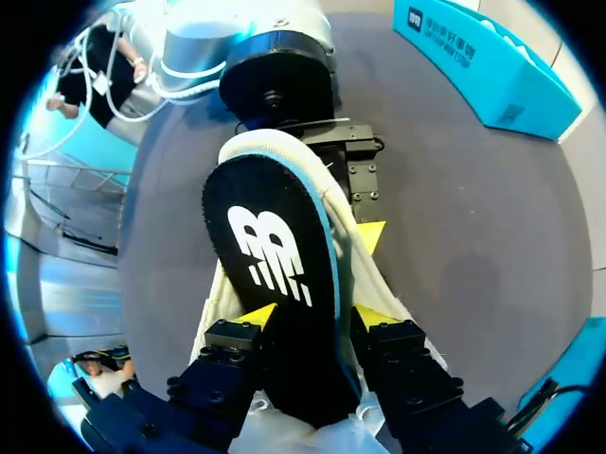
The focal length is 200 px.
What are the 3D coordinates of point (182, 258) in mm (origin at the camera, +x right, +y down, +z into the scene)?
(-163, 31, 202)

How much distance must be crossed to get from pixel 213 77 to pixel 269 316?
0.287 metres

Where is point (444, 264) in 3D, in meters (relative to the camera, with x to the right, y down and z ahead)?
(0.119, 0.029, 0.156)

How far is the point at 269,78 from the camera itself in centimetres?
8.2

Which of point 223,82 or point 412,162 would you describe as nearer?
point 223,82

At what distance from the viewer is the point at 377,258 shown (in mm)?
168

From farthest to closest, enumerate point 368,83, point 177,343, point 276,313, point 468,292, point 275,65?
point 368,83
point 177,343
point 468,292
point 276,313
point 275,65

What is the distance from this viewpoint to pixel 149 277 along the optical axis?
20.7 cm

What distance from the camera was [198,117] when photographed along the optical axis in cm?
25.8

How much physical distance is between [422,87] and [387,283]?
0.278 m

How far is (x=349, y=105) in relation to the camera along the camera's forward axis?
210 mm

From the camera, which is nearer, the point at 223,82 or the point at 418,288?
the point at 223,82

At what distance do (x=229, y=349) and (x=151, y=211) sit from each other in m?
0.283

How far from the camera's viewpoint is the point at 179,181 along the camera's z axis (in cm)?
23.0

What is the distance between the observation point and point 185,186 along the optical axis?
0.225 m

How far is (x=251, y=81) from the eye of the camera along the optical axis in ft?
0.268

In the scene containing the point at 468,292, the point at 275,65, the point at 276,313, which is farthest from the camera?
the point at 468,292

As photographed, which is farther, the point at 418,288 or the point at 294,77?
the point at 418,288

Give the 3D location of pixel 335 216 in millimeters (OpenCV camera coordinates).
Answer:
(10, -8, 99)

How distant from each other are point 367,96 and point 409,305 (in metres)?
0.248

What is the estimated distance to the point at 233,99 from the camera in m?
0.092

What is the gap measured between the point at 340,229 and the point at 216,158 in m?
0.211

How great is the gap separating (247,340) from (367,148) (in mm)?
134
